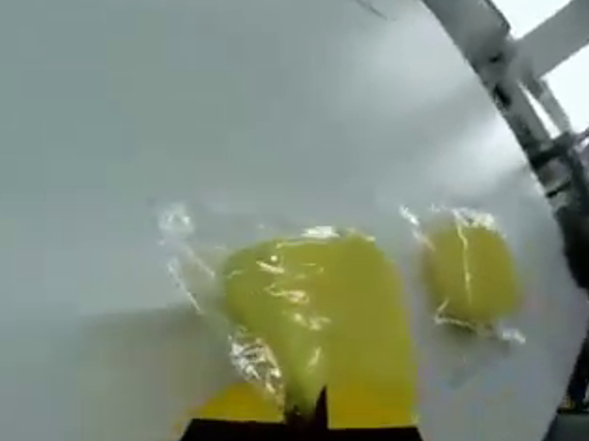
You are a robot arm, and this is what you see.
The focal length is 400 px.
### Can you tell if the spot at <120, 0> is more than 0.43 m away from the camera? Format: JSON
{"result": false}

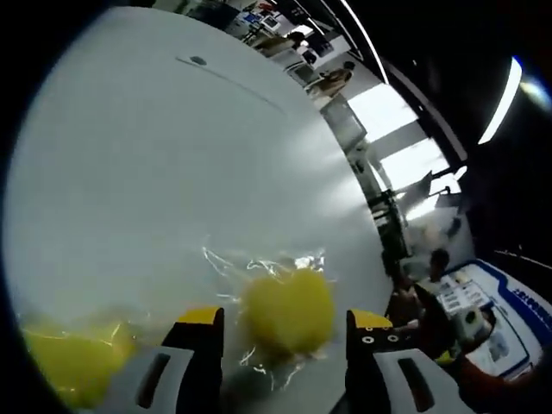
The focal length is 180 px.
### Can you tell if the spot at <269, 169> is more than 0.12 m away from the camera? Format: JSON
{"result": true}

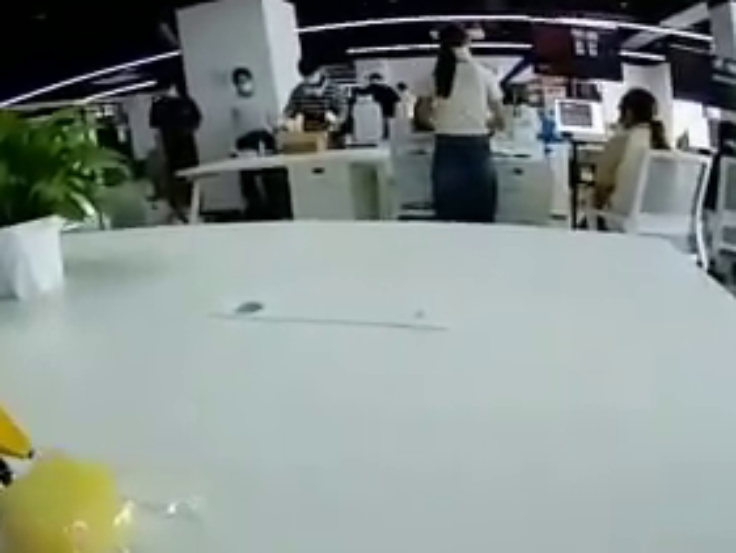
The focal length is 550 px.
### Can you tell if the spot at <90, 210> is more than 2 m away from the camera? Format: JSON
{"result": false}

